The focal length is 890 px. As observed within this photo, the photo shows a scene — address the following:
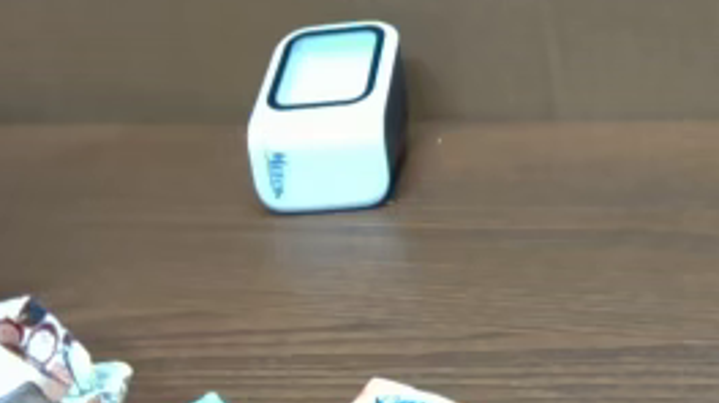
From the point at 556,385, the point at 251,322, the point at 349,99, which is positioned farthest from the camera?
the point at 349,99

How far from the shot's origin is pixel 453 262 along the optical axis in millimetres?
497

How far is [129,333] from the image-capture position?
0.50 m

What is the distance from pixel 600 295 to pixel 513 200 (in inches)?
4.76

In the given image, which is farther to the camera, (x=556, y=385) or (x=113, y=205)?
(x=113, y=205)

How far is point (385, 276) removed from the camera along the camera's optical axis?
1.640ft

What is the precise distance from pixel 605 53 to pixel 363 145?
0.19 m

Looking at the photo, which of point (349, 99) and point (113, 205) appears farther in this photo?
point (113, 205)

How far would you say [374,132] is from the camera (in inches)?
21.71

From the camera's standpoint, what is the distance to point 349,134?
0.55m

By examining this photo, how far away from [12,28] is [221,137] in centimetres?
23.8

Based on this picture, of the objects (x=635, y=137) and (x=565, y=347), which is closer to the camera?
(x=565, y=347)

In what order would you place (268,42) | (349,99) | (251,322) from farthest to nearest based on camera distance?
(268,42) → (349,99) → (251,322)

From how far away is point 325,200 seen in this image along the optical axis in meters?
0.58

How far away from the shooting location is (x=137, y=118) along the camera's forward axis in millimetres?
815

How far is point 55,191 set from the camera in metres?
0.70

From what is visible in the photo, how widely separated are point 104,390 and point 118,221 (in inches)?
9.86

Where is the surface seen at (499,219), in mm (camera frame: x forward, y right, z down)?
(530, 85, 11)

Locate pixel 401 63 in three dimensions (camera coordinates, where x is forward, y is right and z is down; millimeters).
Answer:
(623, 31, -97)

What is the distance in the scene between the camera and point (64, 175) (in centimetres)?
72.7

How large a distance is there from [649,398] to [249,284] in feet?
0.80

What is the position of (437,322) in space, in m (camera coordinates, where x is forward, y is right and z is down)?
(0.450, 0.040, 0.061)

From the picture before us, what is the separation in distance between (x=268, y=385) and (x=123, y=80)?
0.45 meters
